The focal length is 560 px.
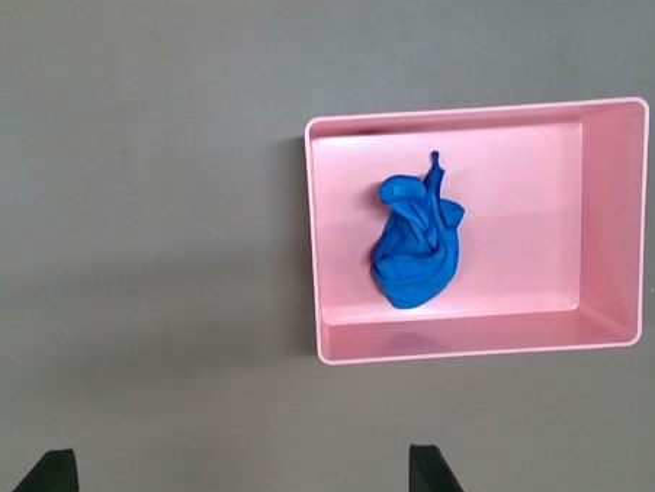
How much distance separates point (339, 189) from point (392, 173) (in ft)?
0.204

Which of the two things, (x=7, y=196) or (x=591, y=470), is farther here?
(x=591, y=470)

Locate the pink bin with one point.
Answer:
(321, 251)

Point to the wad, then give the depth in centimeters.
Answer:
[416,240], 59.8 centimeters

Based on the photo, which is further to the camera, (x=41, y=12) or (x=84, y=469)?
(x=84, y=469)

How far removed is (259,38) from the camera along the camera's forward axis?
0.604 metres

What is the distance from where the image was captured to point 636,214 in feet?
1.888

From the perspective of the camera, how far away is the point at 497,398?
688 mm

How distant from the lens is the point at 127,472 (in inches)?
26.42

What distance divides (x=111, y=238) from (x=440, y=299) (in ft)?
1.268

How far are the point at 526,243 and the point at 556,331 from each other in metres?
0.104

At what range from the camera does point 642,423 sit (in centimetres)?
70.5

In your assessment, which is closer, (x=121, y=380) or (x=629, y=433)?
(x=121, y=380)

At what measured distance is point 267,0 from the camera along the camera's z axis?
59.8 cm

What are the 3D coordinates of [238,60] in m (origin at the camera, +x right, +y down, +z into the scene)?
(-0.096, -0.202, 0.606)

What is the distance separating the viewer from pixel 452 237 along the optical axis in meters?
0.622

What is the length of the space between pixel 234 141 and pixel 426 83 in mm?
219

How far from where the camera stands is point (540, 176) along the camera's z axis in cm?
64.8

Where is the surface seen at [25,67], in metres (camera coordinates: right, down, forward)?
(-0.331, -0.196, 0.590)
